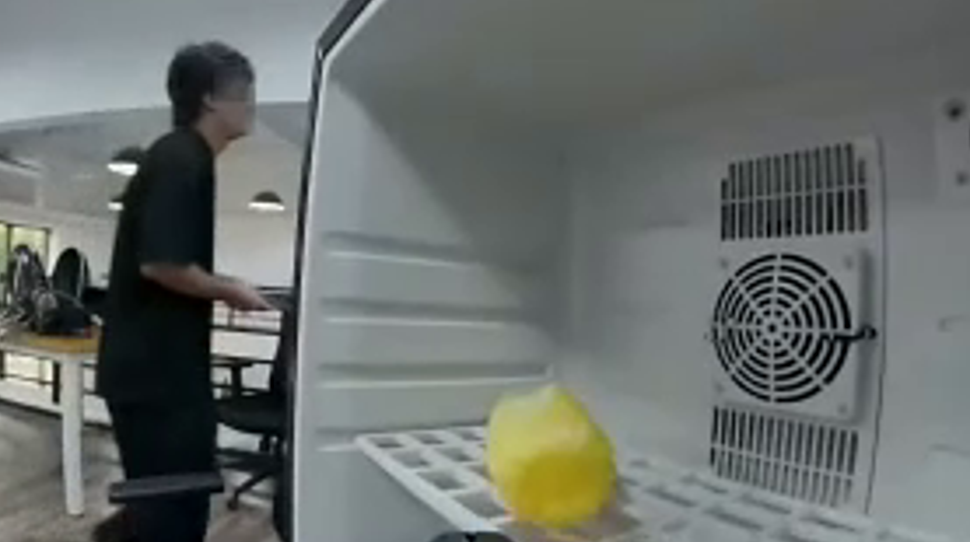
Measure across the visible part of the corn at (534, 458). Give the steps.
Physical size ~ 4.9 cm
Opposite edges: (485, 458), (614, 458)
Apparent size = 614 - 485 = 129 px
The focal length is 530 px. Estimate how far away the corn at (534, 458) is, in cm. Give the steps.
Depth = focal length * physical size / apparent size = 530 * 4.9 / 129 = 20.1 cm
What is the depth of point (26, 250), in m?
2.05
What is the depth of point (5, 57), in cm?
305.3
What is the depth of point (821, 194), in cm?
25.5
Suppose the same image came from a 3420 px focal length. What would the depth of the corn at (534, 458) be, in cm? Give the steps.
Depth = focal length * physical size / apparent size = 3420 * 4.9 / 129 = 129.9 cm
